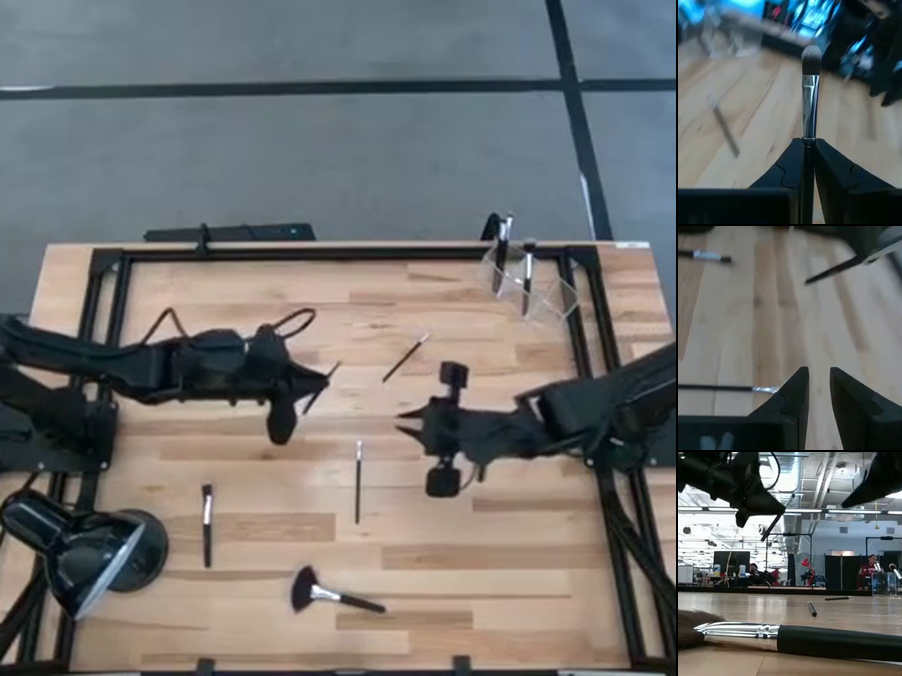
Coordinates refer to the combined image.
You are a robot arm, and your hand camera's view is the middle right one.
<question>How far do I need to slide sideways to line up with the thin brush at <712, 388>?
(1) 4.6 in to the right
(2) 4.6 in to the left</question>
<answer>2</answer>
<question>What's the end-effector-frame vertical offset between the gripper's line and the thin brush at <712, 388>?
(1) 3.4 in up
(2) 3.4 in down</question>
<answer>2</answer>
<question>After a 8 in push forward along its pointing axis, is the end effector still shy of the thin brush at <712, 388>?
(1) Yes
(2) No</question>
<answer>2</answer>
